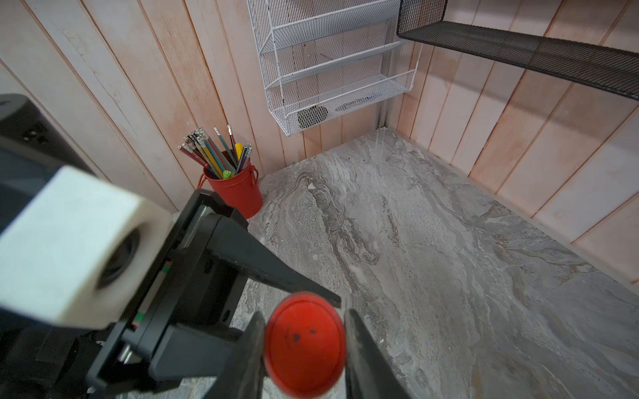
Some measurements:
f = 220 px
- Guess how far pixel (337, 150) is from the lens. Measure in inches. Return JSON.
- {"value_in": 25.1}
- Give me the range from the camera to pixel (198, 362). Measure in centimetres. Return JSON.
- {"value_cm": 10.2}
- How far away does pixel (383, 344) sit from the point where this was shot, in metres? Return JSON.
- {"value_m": 0.316}
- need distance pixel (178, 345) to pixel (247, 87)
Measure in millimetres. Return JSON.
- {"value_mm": 516}
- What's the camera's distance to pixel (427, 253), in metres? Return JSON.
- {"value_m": 0.399}
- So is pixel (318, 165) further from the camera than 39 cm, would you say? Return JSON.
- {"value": true}
